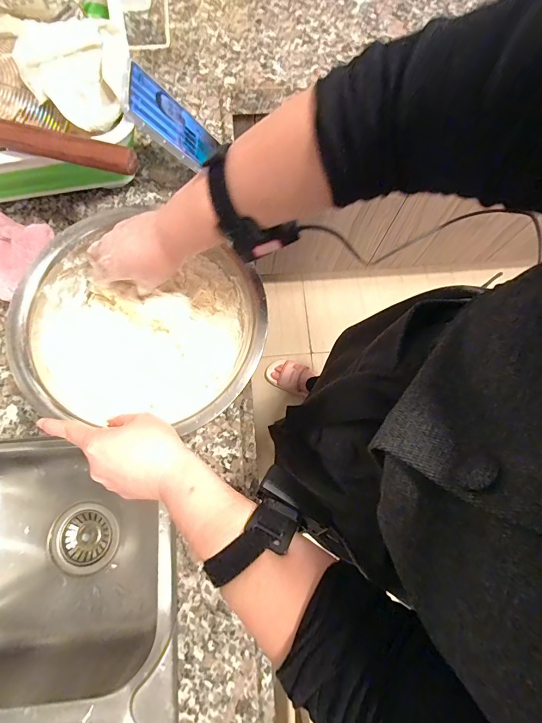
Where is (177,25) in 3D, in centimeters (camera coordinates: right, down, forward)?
(-16.9, -60.6, 65.0)

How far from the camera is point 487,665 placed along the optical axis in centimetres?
15.7

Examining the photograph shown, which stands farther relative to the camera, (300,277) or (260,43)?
(300,277)

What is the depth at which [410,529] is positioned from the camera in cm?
20.6

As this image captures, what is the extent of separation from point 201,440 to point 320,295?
3.540 ft

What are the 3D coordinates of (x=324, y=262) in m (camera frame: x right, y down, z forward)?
(0.208, -0.389, 1.411)

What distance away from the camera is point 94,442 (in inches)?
12.73

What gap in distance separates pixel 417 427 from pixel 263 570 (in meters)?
0.15

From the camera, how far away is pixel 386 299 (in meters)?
1.46

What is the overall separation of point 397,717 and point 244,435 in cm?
29.1

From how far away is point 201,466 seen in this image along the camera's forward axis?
306 mm

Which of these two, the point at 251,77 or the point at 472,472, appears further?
the point at 251,77

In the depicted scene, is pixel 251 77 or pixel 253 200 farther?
pixel 251 77

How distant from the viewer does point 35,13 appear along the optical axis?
0.47 metres

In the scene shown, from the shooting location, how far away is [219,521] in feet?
0.90

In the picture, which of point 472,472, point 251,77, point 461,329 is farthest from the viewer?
point 251,77

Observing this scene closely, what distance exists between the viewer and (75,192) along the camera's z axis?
0.54m

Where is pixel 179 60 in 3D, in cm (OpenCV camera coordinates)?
(-15.9, -52.5, 62.8)

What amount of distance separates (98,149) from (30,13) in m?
0.28

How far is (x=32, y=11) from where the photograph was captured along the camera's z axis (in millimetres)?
470

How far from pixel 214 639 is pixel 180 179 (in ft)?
2.01

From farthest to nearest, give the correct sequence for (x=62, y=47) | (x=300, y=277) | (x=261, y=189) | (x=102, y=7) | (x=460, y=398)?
(x=300, y=277) > (x=102, y=7) > (x=62, y=47) > (x=261, y=189) > (x=460, y=398)

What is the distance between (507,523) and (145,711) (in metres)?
0.47
